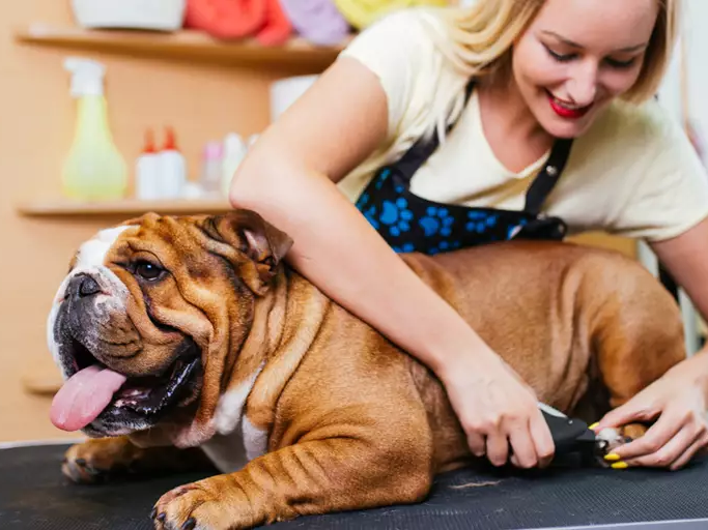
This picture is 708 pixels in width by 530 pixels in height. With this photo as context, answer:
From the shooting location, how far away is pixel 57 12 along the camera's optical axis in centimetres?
291

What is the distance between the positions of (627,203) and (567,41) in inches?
14.7

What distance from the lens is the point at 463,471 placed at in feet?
4.52

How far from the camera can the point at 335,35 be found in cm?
295

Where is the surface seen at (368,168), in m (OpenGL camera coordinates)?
(0.03, 0.17, -1.58)

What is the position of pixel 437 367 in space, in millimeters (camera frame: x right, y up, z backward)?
(124, -152, -1300)

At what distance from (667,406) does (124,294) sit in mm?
822

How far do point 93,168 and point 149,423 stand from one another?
1.81 metres

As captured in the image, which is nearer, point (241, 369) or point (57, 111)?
point (241, 369)

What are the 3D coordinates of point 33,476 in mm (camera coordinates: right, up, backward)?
(-542, -359, -1514)

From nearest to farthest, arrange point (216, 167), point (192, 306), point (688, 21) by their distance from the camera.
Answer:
point (192, 306), point (688, 21), point (216, 167)

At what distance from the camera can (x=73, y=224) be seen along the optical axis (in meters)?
2.93

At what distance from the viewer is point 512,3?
55.1 inches

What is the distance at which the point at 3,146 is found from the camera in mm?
2873

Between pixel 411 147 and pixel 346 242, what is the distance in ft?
1.07

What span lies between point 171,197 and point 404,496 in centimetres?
194

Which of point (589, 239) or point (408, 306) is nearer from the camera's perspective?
point (408, 306)

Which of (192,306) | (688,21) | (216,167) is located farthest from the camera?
(216,167)

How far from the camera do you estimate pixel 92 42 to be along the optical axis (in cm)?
287

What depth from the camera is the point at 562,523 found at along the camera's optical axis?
1.03 m

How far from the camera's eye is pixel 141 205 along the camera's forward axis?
2.82 meters

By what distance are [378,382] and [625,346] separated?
0.47 m

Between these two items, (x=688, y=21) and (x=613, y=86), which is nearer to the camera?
(x=613, y=86)
